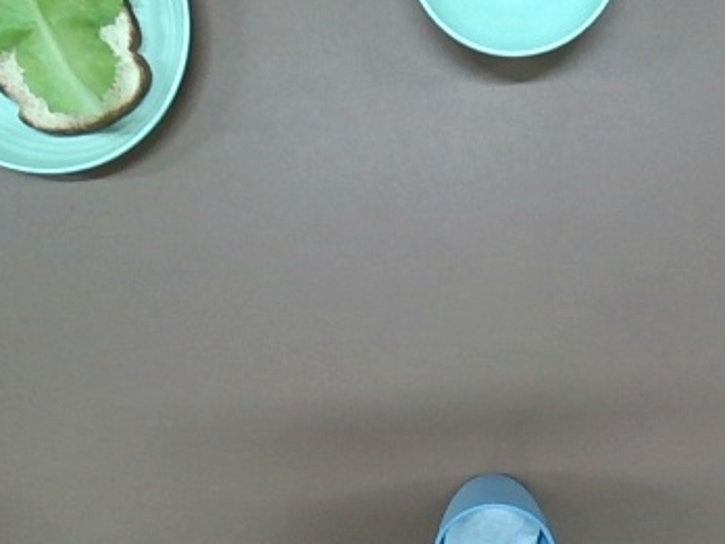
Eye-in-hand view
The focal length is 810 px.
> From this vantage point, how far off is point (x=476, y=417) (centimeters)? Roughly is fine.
About 58 centimeters.
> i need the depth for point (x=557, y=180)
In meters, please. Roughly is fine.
It's about 0.56 meters away.
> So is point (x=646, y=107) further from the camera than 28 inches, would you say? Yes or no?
No
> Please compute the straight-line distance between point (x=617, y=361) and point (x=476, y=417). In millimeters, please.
Just about 111 millimeters.
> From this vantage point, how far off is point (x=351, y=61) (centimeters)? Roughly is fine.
Looks like 58 centimeters.
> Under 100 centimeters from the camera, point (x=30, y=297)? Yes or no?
Yes
